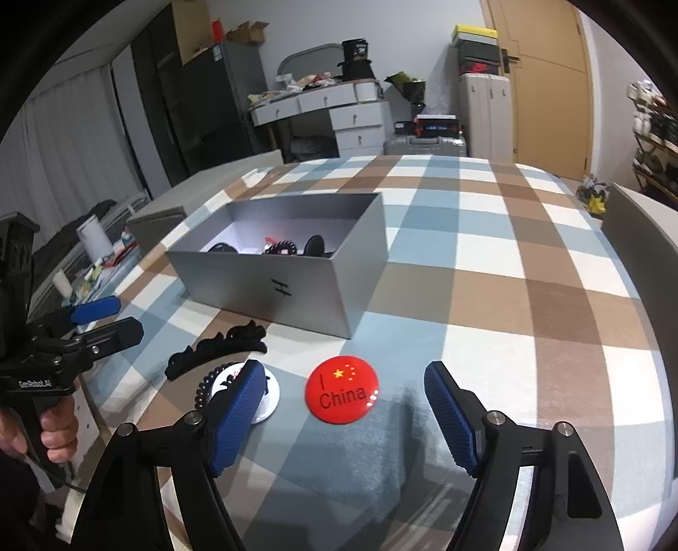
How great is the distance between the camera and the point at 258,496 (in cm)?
10.1

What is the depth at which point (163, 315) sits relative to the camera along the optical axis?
0.23 meters

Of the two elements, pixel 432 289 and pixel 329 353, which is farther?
pixel 432 289

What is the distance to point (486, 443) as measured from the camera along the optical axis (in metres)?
0.06

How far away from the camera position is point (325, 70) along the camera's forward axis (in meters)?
1.46

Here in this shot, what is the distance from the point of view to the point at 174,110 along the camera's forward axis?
157.3 centimetres

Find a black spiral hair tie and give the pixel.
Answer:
[202, 388]

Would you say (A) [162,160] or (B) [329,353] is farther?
(A) [162,160]

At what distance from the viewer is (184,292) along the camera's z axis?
0.26 m

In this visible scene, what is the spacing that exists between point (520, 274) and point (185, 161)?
281.3cm

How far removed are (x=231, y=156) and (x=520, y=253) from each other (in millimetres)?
2227

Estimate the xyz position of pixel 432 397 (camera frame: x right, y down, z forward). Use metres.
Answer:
(0.037, 0.044, 0.103)

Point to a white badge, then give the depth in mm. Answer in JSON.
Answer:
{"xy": [271, 396], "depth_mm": 141}

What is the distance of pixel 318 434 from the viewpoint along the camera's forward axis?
0.13 metres

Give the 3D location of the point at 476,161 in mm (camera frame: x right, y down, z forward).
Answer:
(270, -275, 443)

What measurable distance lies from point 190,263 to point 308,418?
0.519 feet

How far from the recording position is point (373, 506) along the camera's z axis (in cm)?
9.3

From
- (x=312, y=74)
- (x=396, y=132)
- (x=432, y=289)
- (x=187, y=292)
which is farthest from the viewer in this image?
(x=312, y=74)
